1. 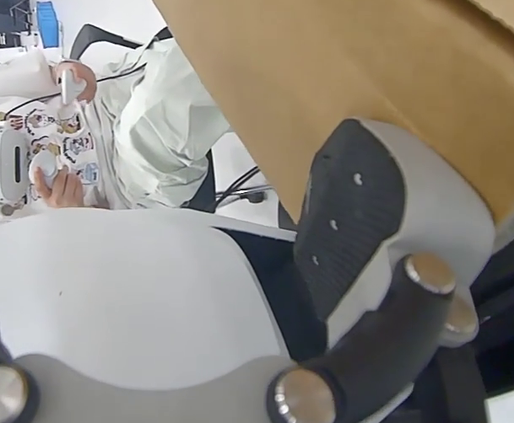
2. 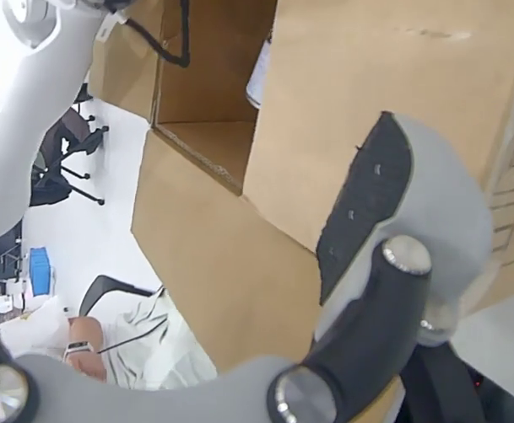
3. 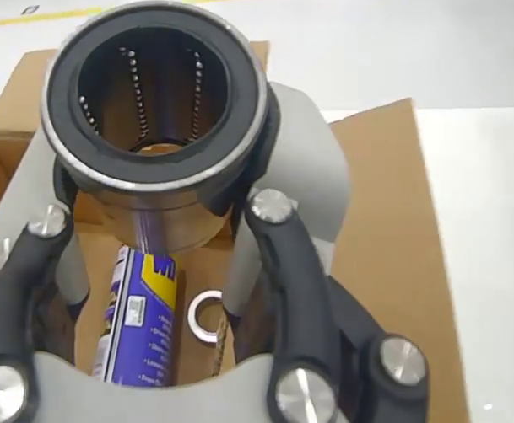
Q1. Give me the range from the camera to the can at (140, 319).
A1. 36.3 cm

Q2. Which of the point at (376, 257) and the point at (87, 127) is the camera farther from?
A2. the point at (376, 257)

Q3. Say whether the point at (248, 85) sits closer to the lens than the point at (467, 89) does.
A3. yes

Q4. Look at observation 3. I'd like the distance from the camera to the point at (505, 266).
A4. 45.2 cm

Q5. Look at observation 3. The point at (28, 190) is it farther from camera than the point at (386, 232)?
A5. no

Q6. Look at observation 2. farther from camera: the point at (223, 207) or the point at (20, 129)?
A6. the point at (20, 129)

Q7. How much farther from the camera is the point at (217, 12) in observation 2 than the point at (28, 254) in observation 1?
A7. 13.7 cm

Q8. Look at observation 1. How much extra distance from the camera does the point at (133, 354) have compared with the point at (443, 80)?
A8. 15.7 cm

